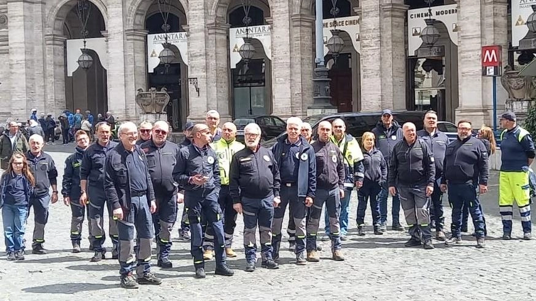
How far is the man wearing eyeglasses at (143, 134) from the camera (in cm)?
984.4
